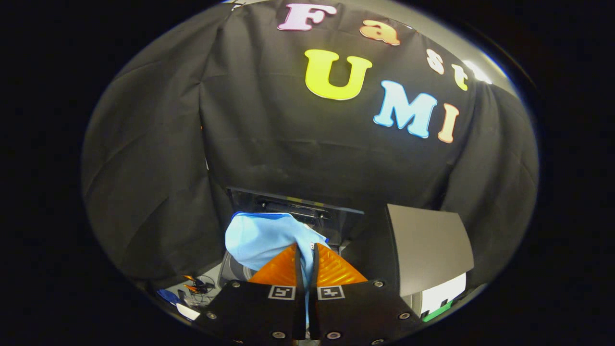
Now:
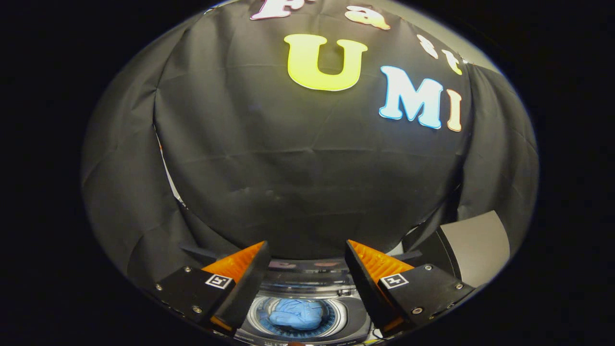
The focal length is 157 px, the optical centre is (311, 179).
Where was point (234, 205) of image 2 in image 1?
[251, 177]
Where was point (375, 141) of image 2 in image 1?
[367, 141]
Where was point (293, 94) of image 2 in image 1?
[307, 100]
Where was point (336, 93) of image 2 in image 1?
[340, 102]
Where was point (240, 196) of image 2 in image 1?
[257, 170]
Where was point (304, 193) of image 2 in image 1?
[306, 174]
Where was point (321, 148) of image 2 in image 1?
[323, 142]
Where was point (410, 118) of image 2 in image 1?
[400, 126]
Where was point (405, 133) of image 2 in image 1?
[394, 138]
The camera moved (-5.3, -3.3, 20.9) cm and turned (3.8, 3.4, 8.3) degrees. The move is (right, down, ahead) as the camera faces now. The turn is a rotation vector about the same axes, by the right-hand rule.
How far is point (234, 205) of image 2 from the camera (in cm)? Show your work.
In image 1: (251, 177)
Lens distortion: too large to triangulate
Estimated depth ≈ 60.2 cm
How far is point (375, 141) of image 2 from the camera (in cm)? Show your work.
In image 1: (367, 141)
Lens distortion: too large to triangulate
Estimated depth ≈ 62.6 cm
